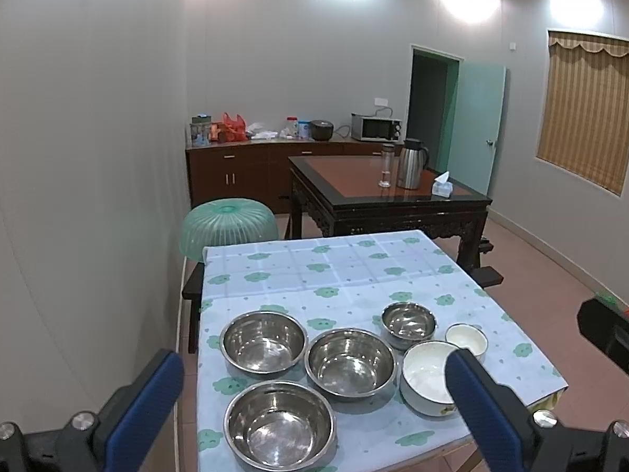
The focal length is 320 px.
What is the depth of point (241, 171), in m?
2.99
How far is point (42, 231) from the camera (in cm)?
42.4
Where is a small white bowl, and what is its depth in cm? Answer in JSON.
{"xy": [469, 336], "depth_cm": 67.5}
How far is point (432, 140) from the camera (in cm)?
412.6
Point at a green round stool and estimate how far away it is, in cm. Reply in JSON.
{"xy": [230, 220], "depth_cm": 162.5}
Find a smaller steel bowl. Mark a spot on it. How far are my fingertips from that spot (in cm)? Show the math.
Where the fingertips would meet: pixel (312, 344), depth: about 13.1 cm
Smaller steel bowl: pixel (262, 343), depth: about 68.4 cm
Forward = object depth - fingertip depth = 68.4 - 13.1 = 55.3 cm
Right of the fingertips: about -11.0 cm
Down from the fingertips: about 14.6 cm
Total distance = sqrt(forward^2 + right^2 + down^2) = sqrt(55.3^2 + (-11.0)^2 + 14.6^2) = 58.2 cm
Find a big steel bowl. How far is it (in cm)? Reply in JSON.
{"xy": [279, 426], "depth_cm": 50.4}
